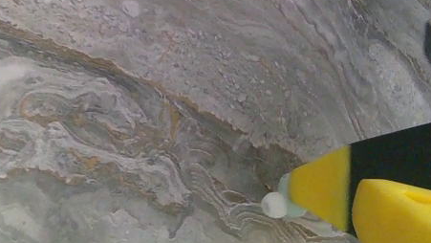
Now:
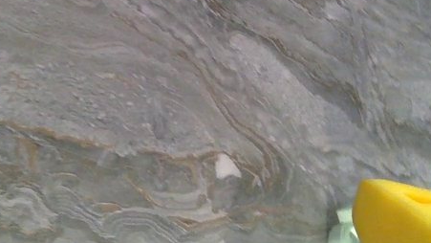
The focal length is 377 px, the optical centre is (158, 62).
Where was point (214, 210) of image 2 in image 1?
[334, 228]
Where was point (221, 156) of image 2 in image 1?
hidden
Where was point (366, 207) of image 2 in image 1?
on the gripper
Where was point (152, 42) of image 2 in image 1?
[296, 32]
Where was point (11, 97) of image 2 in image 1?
[162, 57]
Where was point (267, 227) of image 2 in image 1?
out of view
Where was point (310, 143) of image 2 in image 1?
out of view
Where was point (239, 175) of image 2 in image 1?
hidden
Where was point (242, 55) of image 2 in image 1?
[379, 67]
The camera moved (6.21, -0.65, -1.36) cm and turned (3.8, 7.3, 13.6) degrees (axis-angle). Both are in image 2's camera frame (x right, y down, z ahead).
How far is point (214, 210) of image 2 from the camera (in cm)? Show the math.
Same point in image 1: (334, 228)
Lens distortion: small
Corrected for the turn = (334, 228) rotated by (-3.8, -7.3, -13.6) degrees = (318, 208)
Shift in x = 318 − 214 = 104 px
Pixels from centre = 318 − 158 = 160 px
Depth = (focal length × move right − pixels from centre × move ahead) / shift = (377 × 6.21 − 160 × (-1.36)) / 104 = (2341.17 − (-217.6)) / 104 = 2558.77 / 104 = 24.6 cm
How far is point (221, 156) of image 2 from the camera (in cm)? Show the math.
Same point in image 1: hidden, so can't triangulate
Depth ≈ 26.7 cm
